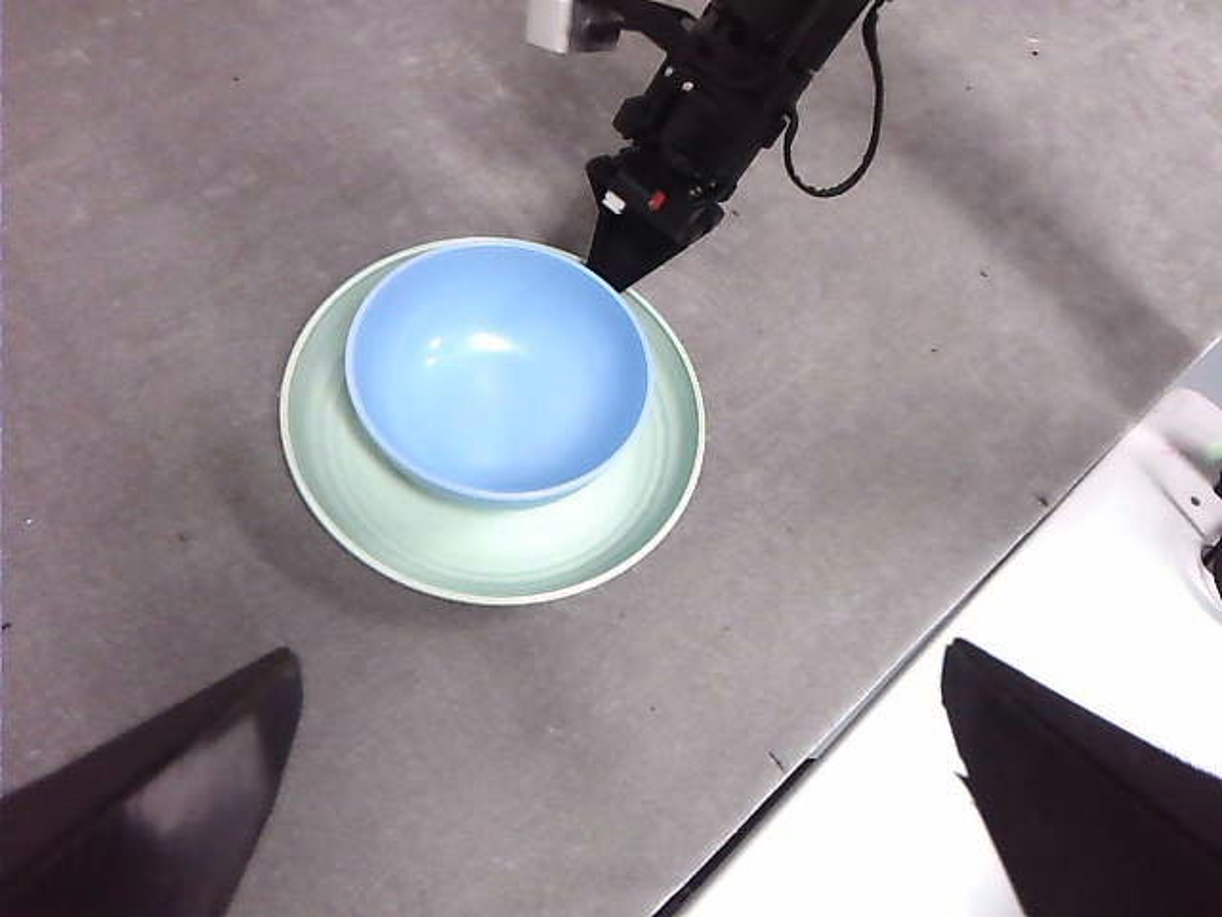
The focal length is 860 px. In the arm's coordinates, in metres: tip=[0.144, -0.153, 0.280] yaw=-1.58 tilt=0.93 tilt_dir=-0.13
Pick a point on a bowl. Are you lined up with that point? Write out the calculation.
Bowl: at (499, 371)
Going straight down, the gripper lands at: (527, 890)
Offset right in the image ≈ -0.029 m
Offset up in the image ≈ 0.237 m
Image right, in the arm's axes = (cos(yaw), sin(yaw)) = (cos(-1.58), sin(-1.58)) = (-0.009, -1.000)
Image up, in the arm's axes = (-sin(yaw), cos(yaw)) = (1.000, -0.009)
Move = offset right · image right + offset up · image up = -0.029 · (-0.009, -1.000) + 0.237 · (1.000, -0.009) = (0.237, 0.027) m
Target = tip + move = (0.144, -0.153) + (0.237, 0.027) = (0.381, -0.126) m
Distance to move = √(0.237² + 0.027²) = 0.239 m
Lined up (within 0.02 m)? 0.239 ≥ 0.02, so no
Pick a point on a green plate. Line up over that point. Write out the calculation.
Green plate: at (464, 553)
Going straight down, the gripper lands at: (527, 890)
Offset right in the image ≈ -0.037 m
Offset up in the image ≈ 0.136 m
Image right, in the arm's axes = (cos(yaw), sin(yaw)) = (cos(-1.58), sin(-1.58)) = (-0.009, -1.000)
Image up, in the arm's axes = (-sin(yaw), cos(yaw)) = (1.000, -0.009)
Move = offset right · image right + offset up · image up = -0.037 · (-0.009, -1.000) + 0.136 · (1.000, -0.009) = (0.136, 0.036) m
Target = tip + move = (0.144, -0.153) + (0.136, 0.036) = (0.280, -0.117) m
Distance to move = √(0.136² + 0.036²) = 0.141 m
Lined up to begin with (within 0.02 m)? 0.141 ≥ 0.02, so no
